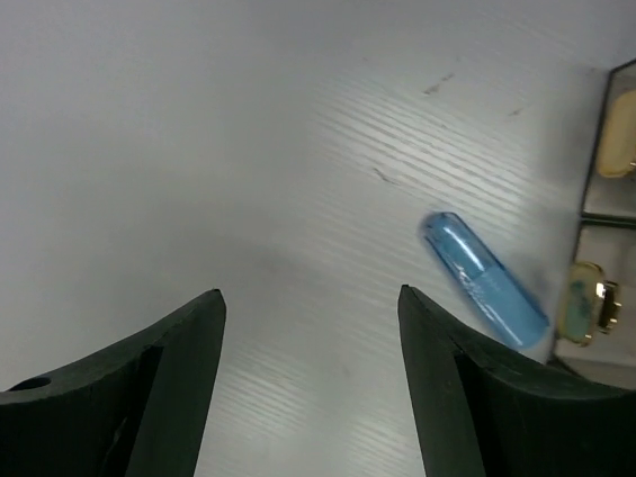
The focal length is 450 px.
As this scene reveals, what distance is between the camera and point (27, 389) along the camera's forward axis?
0.07 metres

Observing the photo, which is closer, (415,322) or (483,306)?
(415,322)

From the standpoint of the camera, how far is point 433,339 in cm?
9.8

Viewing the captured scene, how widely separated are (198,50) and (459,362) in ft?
0.67

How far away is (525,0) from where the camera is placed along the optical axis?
0.23 m

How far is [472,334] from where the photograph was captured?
10.1cm

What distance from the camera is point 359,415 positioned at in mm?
243

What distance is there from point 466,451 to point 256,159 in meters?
0.18

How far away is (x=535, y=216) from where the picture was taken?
234mm

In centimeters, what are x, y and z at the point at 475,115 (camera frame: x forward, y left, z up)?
(23.0, -8.2, 6.4)

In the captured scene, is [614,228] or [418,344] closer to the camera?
[418,344]

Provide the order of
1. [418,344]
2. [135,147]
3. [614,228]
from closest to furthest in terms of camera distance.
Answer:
[418,344] → [614,228] → [135,147]

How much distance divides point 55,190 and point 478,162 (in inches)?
8.70

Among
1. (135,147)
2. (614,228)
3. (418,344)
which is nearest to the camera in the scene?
(418,344)

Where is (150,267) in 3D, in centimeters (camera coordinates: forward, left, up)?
(23.5, 8.8, -1.5)

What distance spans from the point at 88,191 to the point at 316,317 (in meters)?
0.14

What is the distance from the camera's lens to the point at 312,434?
0.24 metres

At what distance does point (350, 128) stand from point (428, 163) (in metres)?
0.04

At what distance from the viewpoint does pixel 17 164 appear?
23.0 cm

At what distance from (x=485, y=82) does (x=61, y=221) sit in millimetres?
232

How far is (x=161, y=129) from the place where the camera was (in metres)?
0.23

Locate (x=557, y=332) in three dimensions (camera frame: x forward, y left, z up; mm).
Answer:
(236, -129, -51)
